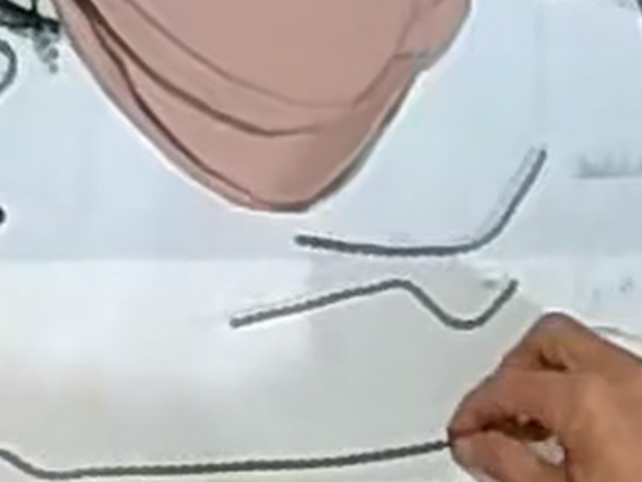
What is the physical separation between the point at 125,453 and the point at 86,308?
0.066 m

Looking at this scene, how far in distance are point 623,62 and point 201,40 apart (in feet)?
0.633

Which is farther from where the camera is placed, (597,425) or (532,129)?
(532,129)

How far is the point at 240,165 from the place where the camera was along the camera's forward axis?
2.237 ft

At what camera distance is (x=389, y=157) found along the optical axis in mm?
686

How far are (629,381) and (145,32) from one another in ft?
0.851

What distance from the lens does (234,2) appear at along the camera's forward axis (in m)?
0.685

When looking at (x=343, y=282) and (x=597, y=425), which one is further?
(x=343, y=282)

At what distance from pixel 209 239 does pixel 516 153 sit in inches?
5.69

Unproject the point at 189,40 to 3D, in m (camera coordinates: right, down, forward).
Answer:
(-0.058, -0.088, 0.682)

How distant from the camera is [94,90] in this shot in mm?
682

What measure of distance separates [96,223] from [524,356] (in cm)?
19.7

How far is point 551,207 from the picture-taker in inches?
27.35

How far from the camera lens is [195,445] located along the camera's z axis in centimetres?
67.3

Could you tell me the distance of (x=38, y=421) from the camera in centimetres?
66.6

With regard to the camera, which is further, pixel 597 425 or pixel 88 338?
pixel 88 338

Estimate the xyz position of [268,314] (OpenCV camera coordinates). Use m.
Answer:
(-0.023, 0.033, 0.680)

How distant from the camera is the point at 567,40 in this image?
2.317 ft

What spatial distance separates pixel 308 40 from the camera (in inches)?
26.98

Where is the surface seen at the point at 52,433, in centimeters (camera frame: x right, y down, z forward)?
(-11.7, 8.4, 66.6)

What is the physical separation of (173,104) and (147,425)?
14.2 centimetres
